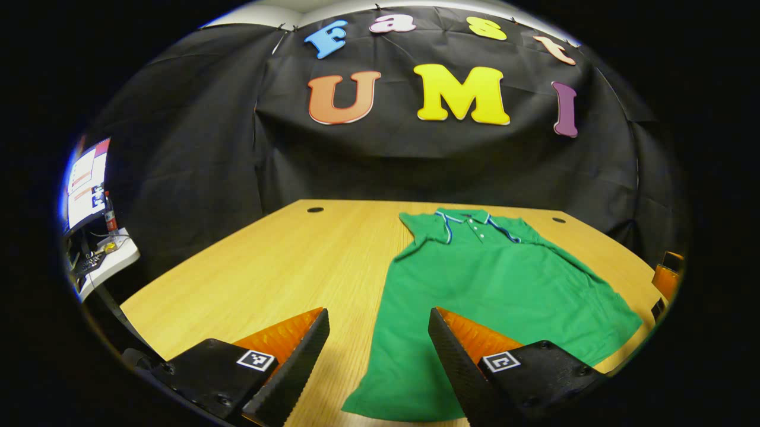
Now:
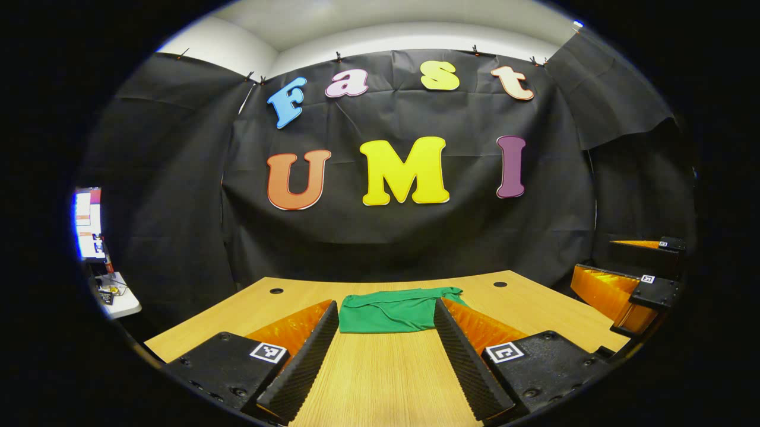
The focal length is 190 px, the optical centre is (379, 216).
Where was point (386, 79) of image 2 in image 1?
[434, 22]
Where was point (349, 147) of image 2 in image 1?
[400, 70]
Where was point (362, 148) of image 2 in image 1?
[416, 69]
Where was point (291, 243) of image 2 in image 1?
[334, 161]
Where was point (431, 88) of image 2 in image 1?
[481, 34]
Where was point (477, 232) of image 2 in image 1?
[533, 164]
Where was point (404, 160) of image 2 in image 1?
[461, 82]
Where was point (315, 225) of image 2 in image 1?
[363, 138]
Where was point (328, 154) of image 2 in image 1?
[378, 74]
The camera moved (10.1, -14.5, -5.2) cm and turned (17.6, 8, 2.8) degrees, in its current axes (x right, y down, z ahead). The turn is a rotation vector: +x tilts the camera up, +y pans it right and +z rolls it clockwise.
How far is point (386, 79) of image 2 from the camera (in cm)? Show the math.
In image 1: (434, 22)
Lens distortion: too large to triangulate
Depth ≈ 69.3 cm
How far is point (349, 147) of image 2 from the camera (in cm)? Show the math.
In image 1: (400, 70)
Lens distortion: too large to triangulate
Depth ≈ 74.9 cm
